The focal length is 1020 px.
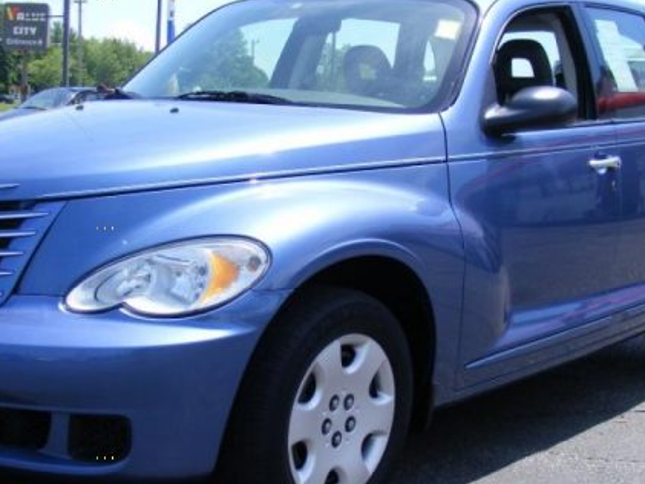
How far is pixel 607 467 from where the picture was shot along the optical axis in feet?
12.8

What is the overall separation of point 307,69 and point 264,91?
214 millimetres

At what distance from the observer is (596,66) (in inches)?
173

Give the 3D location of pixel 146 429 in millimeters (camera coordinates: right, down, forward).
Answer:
(-457, 487, 2614)

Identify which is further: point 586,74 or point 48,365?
point 586,74

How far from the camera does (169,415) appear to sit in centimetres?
262

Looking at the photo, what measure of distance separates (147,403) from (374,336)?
83cm

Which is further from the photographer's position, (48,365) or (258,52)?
(258,52)

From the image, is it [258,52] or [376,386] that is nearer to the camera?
[376,386]

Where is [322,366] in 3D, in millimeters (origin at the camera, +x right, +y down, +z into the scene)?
(0, 363, 2958)

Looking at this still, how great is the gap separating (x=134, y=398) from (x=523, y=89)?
1986 mm

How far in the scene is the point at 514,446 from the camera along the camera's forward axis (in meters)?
4.13

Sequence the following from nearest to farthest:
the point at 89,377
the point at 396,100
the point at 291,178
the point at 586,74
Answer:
the point at 89,377 → the point at 291,178 → the point at 396,100 → the point at 586,74

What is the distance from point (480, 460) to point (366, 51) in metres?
1.62

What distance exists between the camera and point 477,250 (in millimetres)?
3498

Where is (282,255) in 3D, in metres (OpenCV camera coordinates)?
(-0.11, 0.04, 2.81)

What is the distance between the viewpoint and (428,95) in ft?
12.0

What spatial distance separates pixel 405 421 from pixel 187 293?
990 millimetres

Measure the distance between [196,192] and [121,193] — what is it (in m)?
0.21

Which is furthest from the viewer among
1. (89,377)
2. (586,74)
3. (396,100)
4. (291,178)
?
(586,74)

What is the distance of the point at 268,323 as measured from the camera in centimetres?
281

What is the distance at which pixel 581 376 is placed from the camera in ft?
17.5

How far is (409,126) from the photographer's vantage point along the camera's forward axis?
3.43 meters
